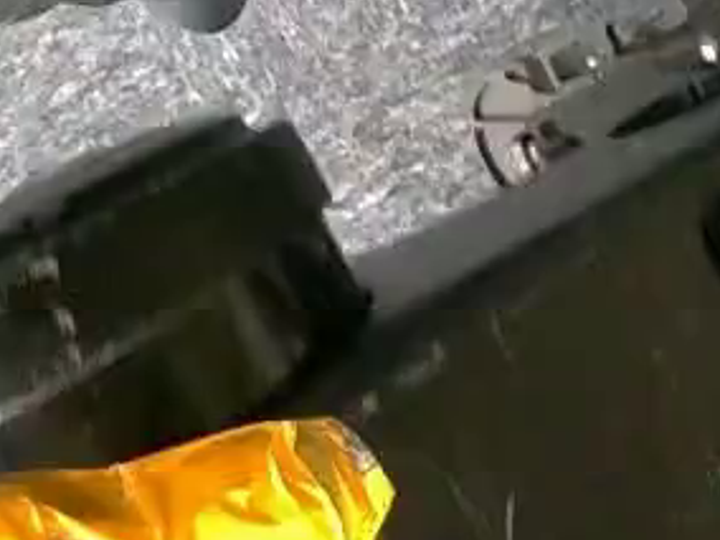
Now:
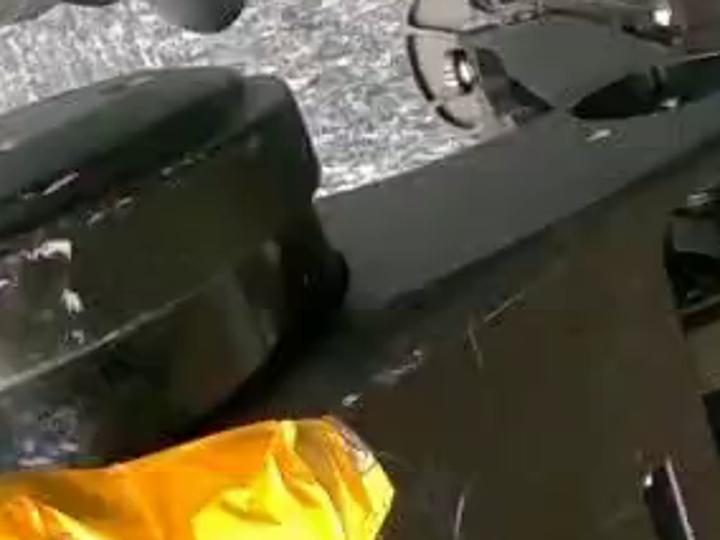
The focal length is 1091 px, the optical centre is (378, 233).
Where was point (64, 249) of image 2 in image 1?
[52, 270]
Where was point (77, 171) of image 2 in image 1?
[73, 203]
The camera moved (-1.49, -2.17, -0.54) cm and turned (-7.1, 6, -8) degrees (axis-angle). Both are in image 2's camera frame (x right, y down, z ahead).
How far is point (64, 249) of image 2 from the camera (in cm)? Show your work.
Match in image 1: (52, 270)
Lens distortion: small
Without the rotation = (52, 270) rotated by (7.1, -6, 8) degrees = (-72, 78)
Shift in y = 78 − 249 = -171 px
Pixels from centre = 78 − 233 = -155 px
Depth = (focal length × move down − pixels from centre × move ahead) / shift = (1091 × (-2.17) − (-155) × (-0.54)) / (-171) = (-2367.47 − 83.7) / (-171) = -2451.17 / (-171) = 14.3 cm
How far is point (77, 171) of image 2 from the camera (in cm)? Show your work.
Match in image 1: (73, 203)
Lens distortion: small
Without the rotation = (73, 203) rotated by (7.1, -6, 8) degrees = (-42, 10)
Shift in y = 10 − 171 = -161 px
Pixels from centre = 10 − 233 = -223 px
Depth = (focal length × move down − pixels from centre × move ahead) / shift = (1091 × (-2.17) − (-223) × (-0.54)) / (-161) = (-2367.47 − 120.42) / (-161) = -2487.89 / (-161) = 15.5 cm
